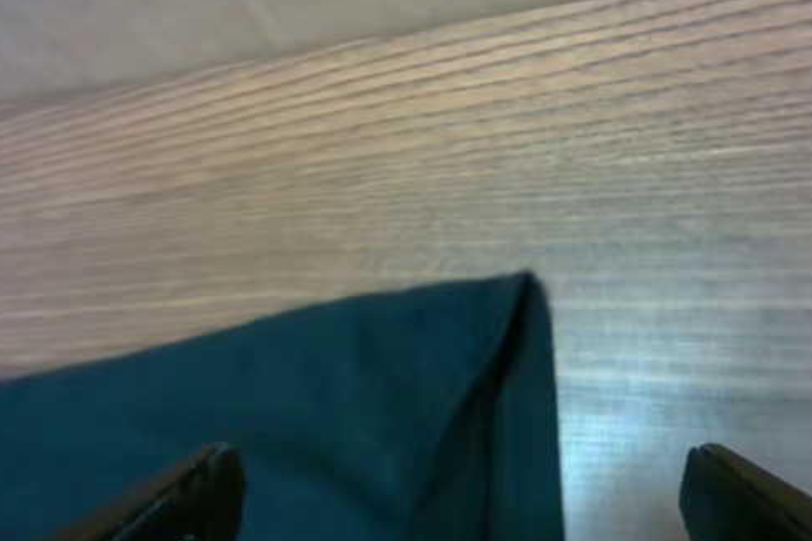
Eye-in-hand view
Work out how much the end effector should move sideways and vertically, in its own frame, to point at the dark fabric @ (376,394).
left: 0.031 meters; down: 0.047 meters
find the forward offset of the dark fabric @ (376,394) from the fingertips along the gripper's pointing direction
0.084 meters
